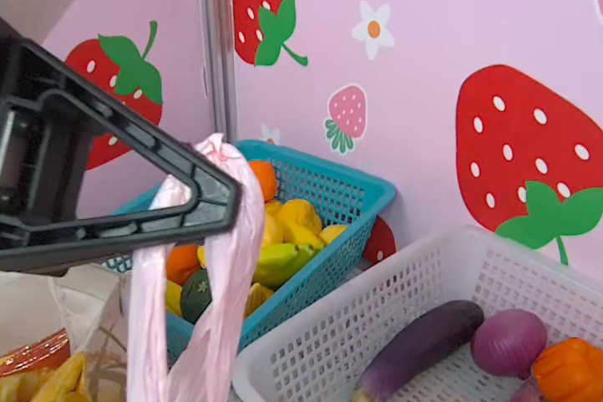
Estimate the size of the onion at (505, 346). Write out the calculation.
Physical size ≈ 7.0 cm
Edges: (490, 373), (527, 311)
Size in pixels = sqrt((527 - 490)^2 + (373 - 311)^2) = 72 px
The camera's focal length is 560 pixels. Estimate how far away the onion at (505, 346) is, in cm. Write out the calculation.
Depth = focal length * physical size / size in pixels = 560 * 7.0 / 72 = 54.4 cm
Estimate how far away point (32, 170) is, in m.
0.173
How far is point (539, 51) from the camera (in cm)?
53.4
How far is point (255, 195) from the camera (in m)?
0.180
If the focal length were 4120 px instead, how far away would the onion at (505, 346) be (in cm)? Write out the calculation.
Depth = focal length * physical size / size in pixels = 4120 * 7.0 / 72 = 400.6 cm
